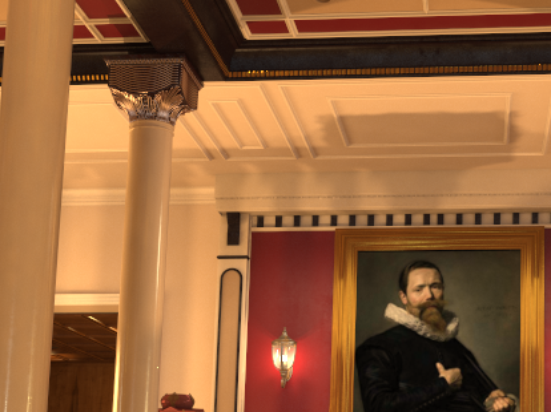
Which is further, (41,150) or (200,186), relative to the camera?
(200,186)

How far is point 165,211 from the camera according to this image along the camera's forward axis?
956 centimetres

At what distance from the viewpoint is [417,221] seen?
14132mm

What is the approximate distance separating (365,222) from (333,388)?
2.09 metres

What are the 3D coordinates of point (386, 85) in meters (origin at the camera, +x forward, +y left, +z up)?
(11.24, -1.07, 1.14)

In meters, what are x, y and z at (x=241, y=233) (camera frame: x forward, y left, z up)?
(14.34, 0.39, -0.35)

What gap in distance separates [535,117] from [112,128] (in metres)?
4.50

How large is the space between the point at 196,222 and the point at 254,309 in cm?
146

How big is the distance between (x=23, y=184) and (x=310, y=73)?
4245 millimetres

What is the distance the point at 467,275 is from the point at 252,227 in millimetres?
2730

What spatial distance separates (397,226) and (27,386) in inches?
339

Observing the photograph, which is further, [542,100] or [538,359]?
[538,359]

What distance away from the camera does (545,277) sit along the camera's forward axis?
1362cm

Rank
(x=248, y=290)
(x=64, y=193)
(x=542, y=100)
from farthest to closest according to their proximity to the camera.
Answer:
(x=64, y=193) → (x=248, y=290) → (x=542, y=100)

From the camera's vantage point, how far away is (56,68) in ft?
21.1

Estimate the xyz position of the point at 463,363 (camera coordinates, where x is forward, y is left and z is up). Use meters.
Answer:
(13.51, -2.27, -1.87)

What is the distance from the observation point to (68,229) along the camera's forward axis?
49.6 feet

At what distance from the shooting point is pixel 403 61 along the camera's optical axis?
32.3 ft

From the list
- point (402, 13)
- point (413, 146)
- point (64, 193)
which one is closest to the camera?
point (402, 13)

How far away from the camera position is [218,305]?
14152 millimetres

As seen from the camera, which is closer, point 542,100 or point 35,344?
point 35,344

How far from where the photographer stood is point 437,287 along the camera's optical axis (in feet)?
45.3

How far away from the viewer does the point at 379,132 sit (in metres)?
12.6
